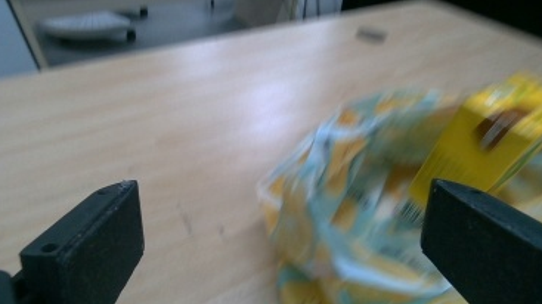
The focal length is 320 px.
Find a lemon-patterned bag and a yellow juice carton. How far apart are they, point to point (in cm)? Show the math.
Lemon-patterned bag: at (371, 300), depth: about 16.9 cm
Yellow juice carton: at (504, 124), depth: about 16.9 cm
Offset in the image plane: about 11.8 cm
Depth offset = 16.9 - 16.9 = 0.0 cm
Straight-line distance = sqrt(offset in the image plane^2 + depth offset^2) = sqrt(11.8^2 + 0.0^2) = 11.8 cm
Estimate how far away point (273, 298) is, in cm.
20.2
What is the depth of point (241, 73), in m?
0.40
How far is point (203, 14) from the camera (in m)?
2.01
